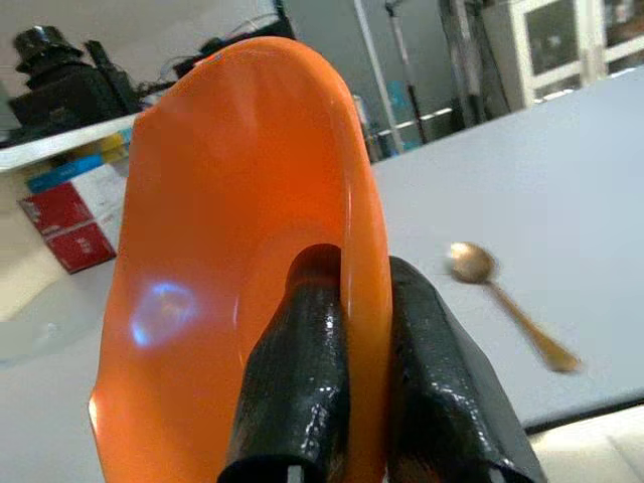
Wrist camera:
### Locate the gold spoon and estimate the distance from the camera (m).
(x=507, y=304), 0.328 m

